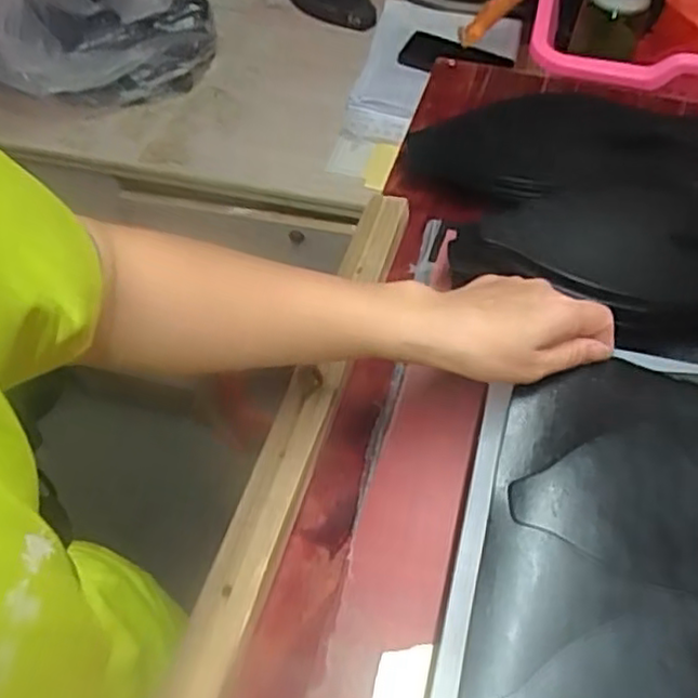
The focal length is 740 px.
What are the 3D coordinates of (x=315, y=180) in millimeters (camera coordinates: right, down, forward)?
(-42, -210, 945)

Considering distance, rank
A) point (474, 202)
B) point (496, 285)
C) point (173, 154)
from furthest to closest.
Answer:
point (173, 154) → point (474, 202) → point (496, 285)

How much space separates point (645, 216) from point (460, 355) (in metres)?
0.240

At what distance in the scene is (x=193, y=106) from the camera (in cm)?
105.4

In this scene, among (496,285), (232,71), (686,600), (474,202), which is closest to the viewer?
(686,600)

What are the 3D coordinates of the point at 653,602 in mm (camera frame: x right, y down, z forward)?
(164, 137, 388)

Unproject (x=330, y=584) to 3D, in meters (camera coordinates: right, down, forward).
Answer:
(-0.011, 0.146, 0.445)

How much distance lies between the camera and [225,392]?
1.502m

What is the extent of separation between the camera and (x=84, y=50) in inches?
39.82

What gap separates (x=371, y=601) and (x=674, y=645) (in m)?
0.167

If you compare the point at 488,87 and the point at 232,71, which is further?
the point at 232,71

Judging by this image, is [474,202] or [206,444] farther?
[206,444]

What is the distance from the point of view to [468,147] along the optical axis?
25.13 inches

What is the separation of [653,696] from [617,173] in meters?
0.402

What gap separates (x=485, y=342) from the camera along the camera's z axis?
0.418 metres

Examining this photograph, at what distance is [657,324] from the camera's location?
1.684 ft

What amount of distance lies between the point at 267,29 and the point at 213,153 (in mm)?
325

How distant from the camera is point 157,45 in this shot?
1024 millimetres

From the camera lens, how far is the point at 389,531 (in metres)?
0.462

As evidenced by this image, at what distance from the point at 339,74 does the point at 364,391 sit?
0.732 meters

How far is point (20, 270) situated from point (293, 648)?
0.849 ft

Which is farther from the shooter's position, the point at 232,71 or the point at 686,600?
the point at 232,71

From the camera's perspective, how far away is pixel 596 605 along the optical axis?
389mm
